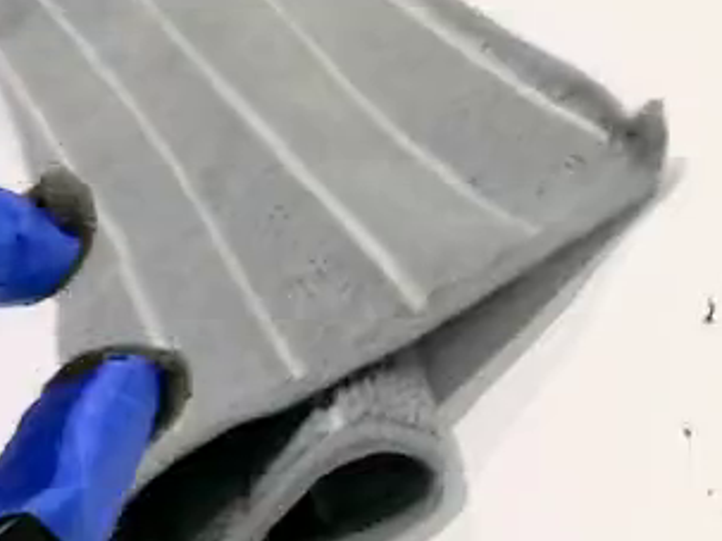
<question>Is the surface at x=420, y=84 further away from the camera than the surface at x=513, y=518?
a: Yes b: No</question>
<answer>a</answer>
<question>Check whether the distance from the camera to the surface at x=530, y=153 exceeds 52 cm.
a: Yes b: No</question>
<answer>b</answer>
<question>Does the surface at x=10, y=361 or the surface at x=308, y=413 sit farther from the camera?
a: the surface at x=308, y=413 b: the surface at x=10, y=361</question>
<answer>b</answer>
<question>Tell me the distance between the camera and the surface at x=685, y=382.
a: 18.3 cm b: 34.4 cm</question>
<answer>a</answer>
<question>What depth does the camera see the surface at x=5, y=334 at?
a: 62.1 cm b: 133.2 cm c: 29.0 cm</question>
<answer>c</answer>
